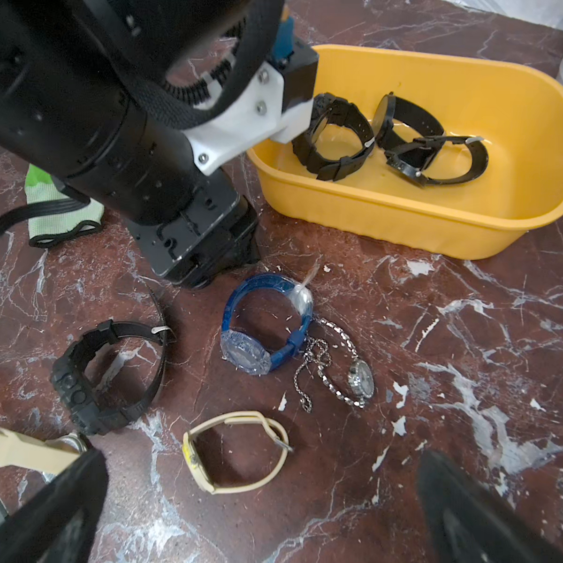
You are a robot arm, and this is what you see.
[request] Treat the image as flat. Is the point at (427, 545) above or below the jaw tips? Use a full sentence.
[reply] In the image, the point at (427, 545) is below the jaw tips.
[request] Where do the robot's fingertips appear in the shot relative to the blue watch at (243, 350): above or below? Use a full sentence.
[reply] The robot's fingertips appear below the blue watch at (243, 350) in the shot.
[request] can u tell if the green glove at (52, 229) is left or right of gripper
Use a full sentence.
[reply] In this image, the green glove at (52, 229) sits on the gripper's left.
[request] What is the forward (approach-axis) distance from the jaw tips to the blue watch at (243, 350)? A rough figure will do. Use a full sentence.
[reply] Ignoring sideways offset, the blue watch at (243, 350) is ahead of the fingertips along the tool axis by 12 centimetres.
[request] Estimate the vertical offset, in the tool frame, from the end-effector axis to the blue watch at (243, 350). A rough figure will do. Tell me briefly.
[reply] You'd move 5 centimetres down.
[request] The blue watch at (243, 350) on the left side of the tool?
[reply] yes
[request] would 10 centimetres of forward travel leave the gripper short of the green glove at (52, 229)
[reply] yes
